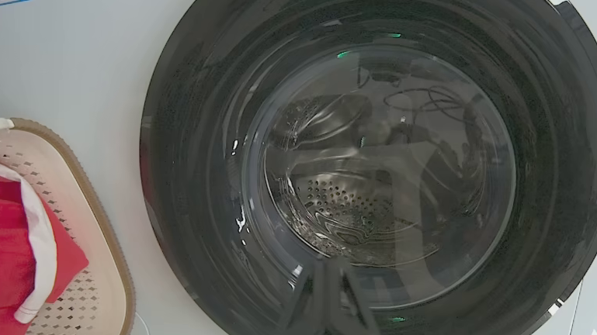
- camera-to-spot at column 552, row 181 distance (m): 0.339
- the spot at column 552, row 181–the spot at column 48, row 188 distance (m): 0.472
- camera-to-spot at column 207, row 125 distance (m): 0.362
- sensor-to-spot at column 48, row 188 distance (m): 0.368
